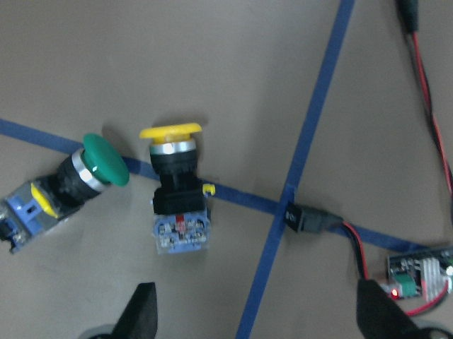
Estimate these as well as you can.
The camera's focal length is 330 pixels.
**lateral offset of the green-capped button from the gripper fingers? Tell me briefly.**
Best guess: 88 mm to the left.

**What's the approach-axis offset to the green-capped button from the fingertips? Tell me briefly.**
Approx. 42 mm.

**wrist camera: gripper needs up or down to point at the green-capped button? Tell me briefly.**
Up, in the image.

